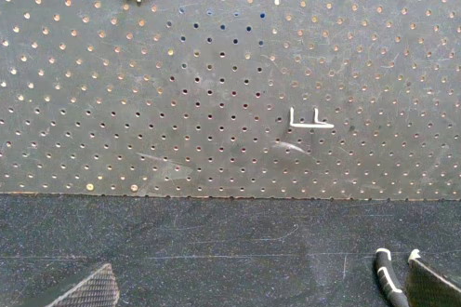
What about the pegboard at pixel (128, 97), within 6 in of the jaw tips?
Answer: No
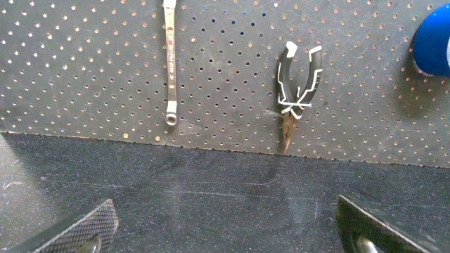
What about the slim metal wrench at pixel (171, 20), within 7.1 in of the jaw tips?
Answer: No
